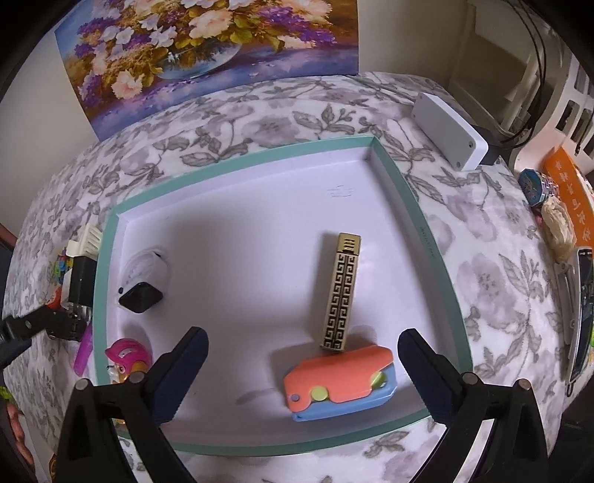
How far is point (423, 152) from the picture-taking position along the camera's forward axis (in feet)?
0.71

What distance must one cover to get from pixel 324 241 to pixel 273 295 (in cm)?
5.8

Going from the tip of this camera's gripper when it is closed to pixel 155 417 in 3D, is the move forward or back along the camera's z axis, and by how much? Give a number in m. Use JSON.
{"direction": "back", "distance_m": 0.078}

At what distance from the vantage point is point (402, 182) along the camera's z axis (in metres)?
0.17

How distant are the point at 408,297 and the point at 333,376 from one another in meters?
0.08

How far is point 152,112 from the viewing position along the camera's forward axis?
1.028 feet

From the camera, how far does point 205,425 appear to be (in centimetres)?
13.0

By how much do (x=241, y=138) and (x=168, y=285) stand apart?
187 mm

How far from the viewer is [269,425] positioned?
0.13m

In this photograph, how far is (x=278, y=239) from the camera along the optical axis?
0.18 m

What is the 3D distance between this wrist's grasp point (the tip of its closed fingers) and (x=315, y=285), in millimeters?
43

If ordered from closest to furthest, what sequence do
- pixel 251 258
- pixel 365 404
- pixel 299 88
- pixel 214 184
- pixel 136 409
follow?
pixel 136 409, pixel 365 404, pixel 251 258, pixel 214 184, pixel 299 88

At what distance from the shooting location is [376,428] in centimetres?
11.0

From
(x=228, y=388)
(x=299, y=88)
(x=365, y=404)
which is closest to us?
(x=365, y=404)

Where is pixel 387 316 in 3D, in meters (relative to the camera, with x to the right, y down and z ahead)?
(0.062, 0.040, 0.154)

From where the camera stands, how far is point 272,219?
0.623 ft

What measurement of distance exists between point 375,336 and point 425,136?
0.821ft

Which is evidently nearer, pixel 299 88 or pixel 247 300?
pixel 247 300

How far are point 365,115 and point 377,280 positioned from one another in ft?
0.72

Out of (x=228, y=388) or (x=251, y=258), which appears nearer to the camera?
(x=228, y=388)

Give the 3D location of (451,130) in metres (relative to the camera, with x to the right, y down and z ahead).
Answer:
(0.171, -0.149, 0.186)

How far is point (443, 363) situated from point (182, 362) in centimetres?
10.4

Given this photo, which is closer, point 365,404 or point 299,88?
point 365,404

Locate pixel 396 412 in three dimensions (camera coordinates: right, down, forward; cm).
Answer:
(6.8, 10.8, 12.7)

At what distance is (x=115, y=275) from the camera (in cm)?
17.9

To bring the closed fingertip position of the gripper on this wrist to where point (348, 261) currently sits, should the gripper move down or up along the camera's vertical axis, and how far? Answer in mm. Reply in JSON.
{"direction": "up", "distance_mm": 37}

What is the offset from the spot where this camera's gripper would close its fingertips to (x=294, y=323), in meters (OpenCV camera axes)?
(-0.006, 0.007, 0.028)
